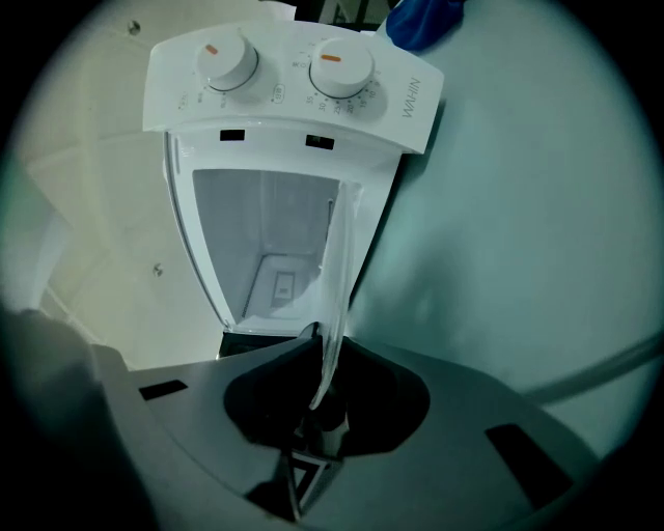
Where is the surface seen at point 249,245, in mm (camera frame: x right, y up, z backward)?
(-181, 35, -318)

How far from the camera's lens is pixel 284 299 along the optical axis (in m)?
0.374

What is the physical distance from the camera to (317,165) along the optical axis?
113mm

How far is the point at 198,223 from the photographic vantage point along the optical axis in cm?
14.0

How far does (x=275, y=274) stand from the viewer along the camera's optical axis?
16.60 inches

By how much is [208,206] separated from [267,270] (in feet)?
0.943

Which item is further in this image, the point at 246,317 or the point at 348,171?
the point at 246,317

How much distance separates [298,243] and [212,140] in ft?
1.270

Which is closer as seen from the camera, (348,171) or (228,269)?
(348,171)

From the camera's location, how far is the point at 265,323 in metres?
0.304

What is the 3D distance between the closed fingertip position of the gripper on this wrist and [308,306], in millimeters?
279

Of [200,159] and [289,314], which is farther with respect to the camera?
[289,314]

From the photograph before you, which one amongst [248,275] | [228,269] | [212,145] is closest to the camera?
[212,145]

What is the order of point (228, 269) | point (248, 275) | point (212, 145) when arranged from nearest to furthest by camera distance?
point (212, 145), point (228, 269), point (248, 275)

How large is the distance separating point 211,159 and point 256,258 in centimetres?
32.1

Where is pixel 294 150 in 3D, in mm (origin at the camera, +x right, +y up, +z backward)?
(-29, 84, -103)

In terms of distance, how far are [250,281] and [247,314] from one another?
80 millimetres

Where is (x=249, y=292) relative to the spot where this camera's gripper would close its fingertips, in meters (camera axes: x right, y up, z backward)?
(-0.189, -0.023, -0.236)

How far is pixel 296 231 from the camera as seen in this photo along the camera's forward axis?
17.63 inches

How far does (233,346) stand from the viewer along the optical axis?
9.74 inches

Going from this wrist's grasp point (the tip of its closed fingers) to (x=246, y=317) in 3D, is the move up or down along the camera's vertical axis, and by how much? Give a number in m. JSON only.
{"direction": "down", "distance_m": 0.067}

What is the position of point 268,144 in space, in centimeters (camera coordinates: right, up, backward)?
(-4.8, 8.8, -9.8)

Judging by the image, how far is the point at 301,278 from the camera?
1.428 ft

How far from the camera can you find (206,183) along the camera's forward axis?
0.136m

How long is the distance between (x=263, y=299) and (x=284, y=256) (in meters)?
0.164

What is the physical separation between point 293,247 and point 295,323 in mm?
241
